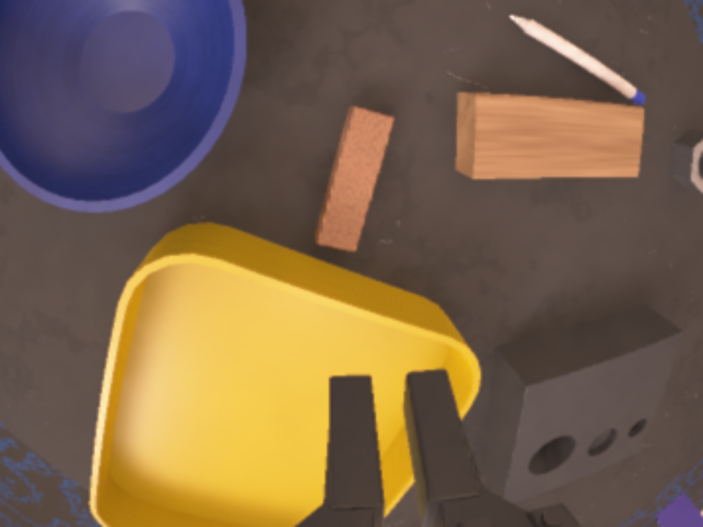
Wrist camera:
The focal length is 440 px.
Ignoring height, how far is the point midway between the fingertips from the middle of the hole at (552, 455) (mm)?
About 221 millimetres

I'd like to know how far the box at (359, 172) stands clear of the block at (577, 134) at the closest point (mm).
About 37 millimetres

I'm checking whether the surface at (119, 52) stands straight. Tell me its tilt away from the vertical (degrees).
About 90 degrees

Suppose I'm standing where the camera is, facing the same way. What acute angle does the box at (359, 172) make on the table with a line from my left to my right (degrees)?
About 74 degrees

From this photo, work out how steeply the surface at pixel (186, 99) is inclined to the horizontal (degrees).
About 41 degrees

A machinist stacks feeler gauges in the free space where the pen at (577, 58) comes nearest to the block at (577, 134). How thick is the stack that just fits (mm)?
About 7 millimetres

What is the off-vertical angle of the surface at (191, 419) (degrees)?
About 90 degrees

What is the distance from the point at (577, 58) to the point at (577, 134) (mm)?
About 48 millimetres

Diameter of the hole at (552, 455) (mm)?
About 40 millimetres

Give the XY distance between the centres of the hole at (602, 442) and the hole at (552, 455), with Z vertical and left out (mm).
About 50 millimetres

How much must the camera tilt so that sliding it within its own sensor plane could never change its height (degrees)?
About 24 degrees

